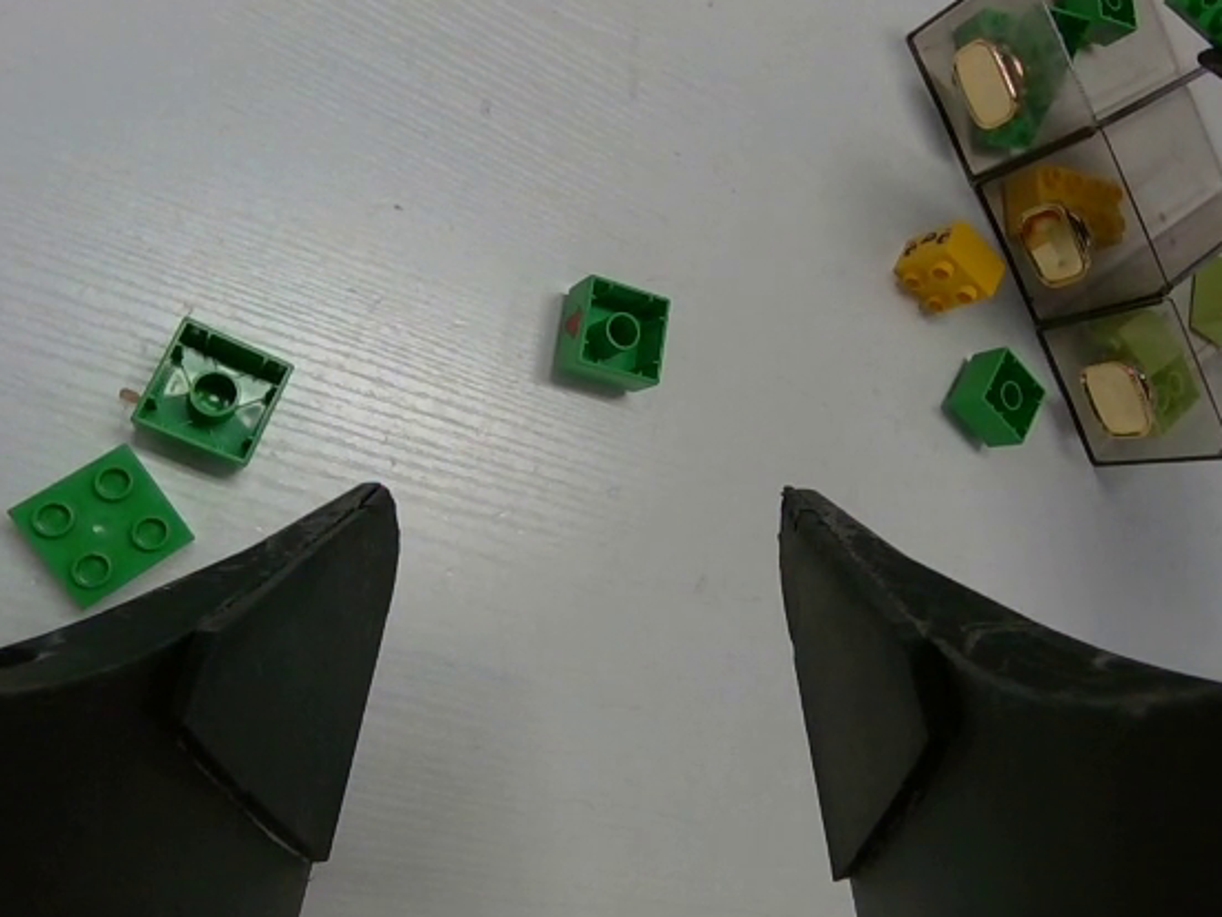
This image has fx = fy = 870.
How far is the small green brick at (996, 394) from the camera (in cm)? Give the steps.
Physical span ≈ 4.2 cm
Edge pixels: (974, 440), (1015, 357)
Span in the image = sqrt((1015 - 974)^2 + (440 - 357)^2) = 93 px
Depth = focal length * physical span / span in the image = 870 * 4.2 / 93 = 39.3 cm
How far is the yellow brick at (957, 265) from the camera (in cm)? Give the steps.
Physical span ≈ 4.2 cm
Edge pixels: (901, 288), (995, 251)
Span in the image = sqrt((995 - 901)^2 + (288 - 251)^2) = 101 px
Depth = focal length * physical span / span in the image = 870 * 4.2 / 101 = 36.2 cm
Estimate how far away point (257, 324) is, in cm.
26.6
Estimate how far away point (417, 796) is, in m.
0.269
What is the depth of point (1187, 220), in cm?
49.6
